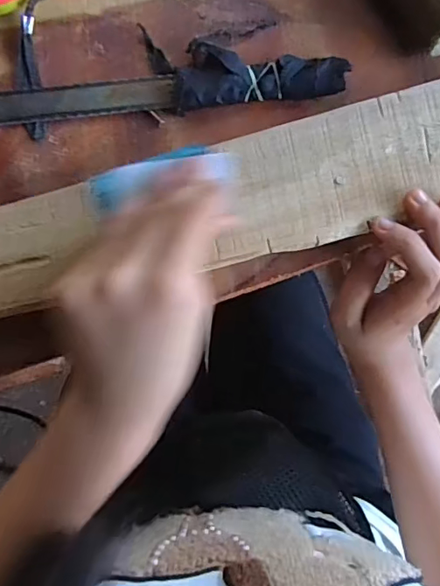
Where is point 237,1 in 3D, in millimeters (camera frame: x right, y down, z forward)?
(11, -187, 301)

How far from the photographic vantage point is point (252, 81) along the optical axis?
0.948 ft

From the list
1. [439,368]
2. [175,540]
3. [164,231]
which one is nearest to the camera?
[164,231]

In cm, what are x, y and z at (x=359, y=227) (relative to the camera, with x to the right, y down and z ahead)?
(7.9, -3.8, 27.4)

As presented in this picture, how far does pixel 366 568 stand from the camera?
245mm

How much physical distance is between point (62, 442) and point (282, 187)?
17.1cm

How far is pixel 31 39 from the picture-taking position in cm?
29.6

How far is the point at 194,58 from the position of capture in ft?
0.970

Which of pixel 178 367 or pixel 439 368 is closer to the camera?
pixel 178 367

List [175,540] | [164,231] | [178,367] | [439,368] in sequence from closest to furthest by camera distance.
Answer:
[164,231], [178,367], [175,540], [439,368]

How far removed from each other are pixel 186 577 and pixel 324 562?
0.068 m

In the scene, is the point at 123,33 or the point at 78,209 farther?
the point at 123,33

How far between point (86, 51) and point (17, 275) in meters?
0.143

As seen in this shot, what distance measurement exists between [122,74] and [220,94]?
0.207 ft

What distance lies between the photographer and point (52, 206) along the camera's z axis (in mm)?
271

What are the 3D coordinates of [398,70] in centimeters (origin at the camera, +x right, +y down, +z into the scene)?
(11.4, -14.3, 29.9)

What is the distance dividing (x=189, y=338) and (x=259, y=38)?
19.2 centimetres

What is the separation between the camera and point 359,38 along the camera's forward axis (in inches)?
11.81

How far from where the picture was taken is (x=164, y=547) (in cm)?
27.8

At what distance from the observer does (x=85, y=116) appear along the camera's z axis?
0.296 meters

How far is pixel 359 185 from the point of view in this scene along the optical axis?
0.274m

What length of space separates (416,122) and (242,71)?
0.108 metres
